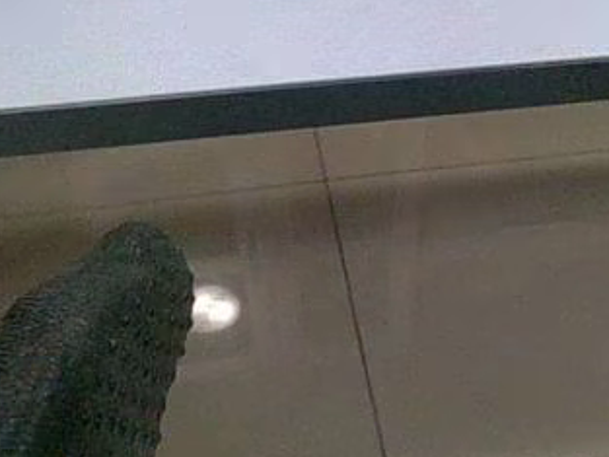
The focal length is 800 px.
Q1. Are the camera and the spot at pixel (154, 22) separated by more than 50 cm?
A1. No

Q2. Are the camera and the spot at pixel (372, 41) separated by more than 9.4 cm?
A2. Yes

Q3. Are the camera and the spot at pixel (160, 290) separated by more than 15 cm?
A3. No

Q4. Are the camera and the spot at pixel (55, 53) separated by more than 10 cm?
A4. Yes

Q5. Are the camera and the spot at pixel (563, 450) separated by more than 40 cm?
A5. Yes

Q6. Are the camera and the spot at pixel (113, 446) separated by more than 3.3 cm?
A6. Yes

